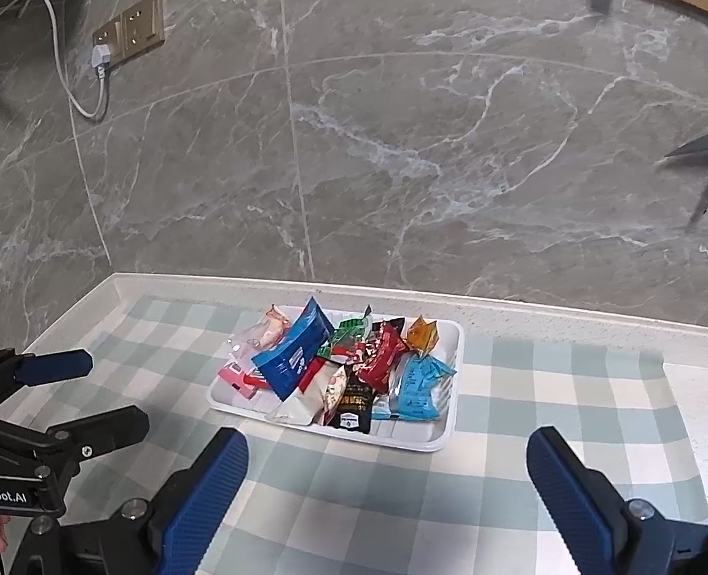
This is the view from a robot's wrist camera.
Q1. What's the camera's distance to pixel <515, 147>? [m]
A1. 0.363 m

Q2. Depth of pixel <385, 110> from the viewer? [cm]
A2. 38.8 cm

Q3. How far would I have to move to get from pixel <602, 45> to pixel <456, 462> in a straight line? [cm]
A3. 46.2 cm

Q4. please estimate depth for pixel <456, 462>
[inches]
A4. 12.9 in

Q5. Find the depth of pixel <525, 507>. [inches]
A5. 10.7 in

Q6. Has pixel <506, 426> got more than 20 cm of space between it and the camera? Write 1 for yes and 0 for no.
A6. 1

